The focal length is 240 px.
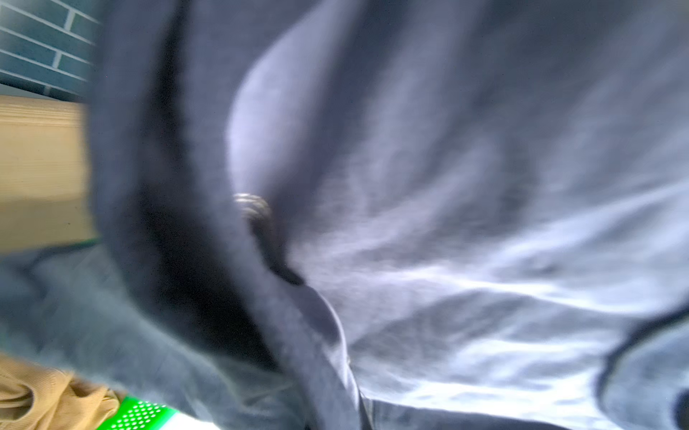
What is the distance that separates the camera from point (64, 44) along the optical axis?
402 millimetres

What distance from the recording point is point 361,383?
14.1 centimetres

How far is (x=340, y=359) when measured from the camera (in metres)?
0.083

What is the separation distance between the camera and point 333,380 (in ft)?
0.248

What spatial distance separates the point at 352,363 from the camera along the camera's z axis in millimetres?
133

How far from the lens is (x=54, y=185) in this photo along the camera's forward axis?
400 mm

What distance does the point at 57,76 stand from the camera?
43.9cm

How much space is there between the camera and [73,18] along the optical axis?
37.8 cm
